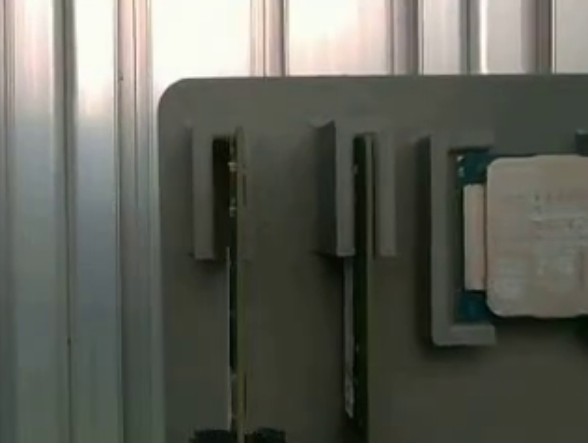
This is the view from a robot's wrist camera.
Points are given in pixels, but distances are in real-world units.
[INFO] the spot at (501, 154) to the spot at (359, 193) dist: 5 cm
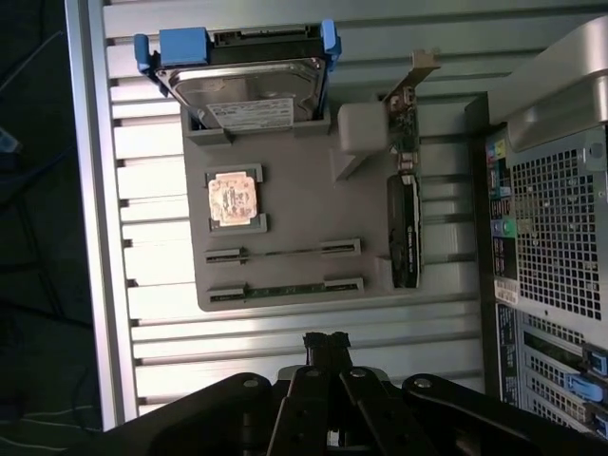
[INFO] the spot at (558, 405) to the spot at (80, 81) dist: 53 cm
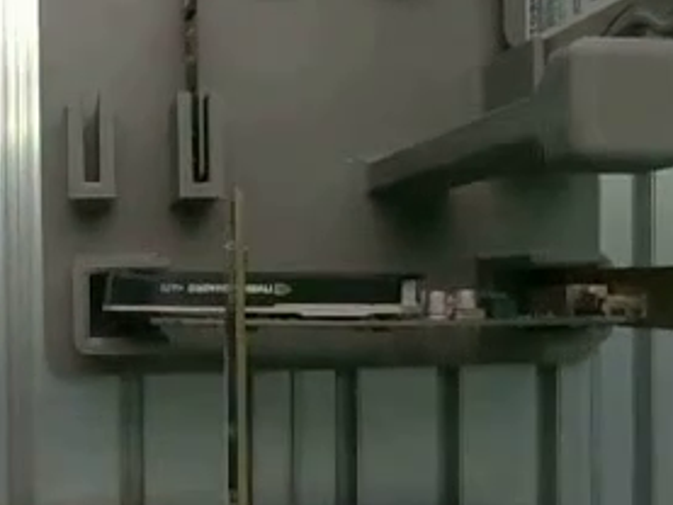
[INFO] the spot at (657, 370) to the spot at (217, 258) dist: 18 cm
